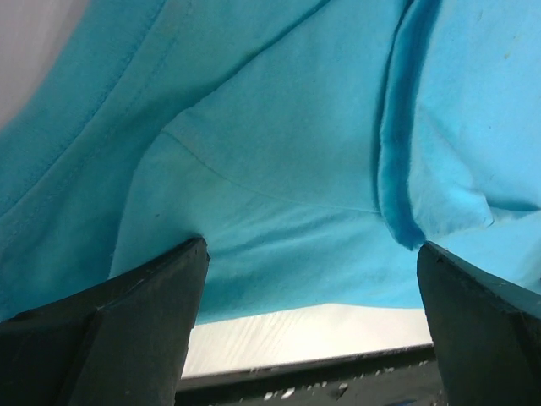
Can you tell if the surface at (354, 243) is closer to the camera than the surface at (510, 132)? (Y/N)
Y
Report the depth value at the surface at (516, 253). Reply in plain English.
The camera is separated from the surface at (516, 253) by 13.1 inches.
how far away is the surface at (434, 98) from the camera in this shot
Reply in plain English.
The estimated depth of the surface at (434, 98) from the camera is 6.7 inches.
how far away is the surface at (336, 243) from the camera in this shot
Reply in plain English.
In this image, the depth of the surface at (336, 243) is roughly 7.3 inches.
